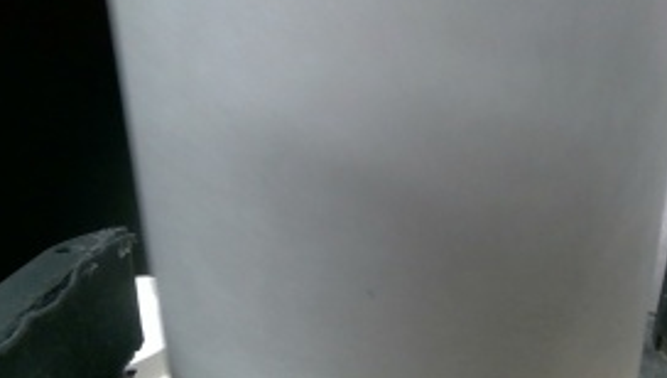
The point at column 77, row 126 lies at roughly 1065 millimeters from the camera.
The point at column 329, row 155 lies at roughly 54 millimeters from the camera.
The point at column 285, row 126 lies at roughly 54 millimeters from the camera.
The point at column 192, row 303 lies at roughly 66 millimeters from the camera.
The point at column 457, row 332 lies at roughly 58 millimeters from the camera.
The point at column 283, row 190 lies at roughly 56 millimeters from the camera.
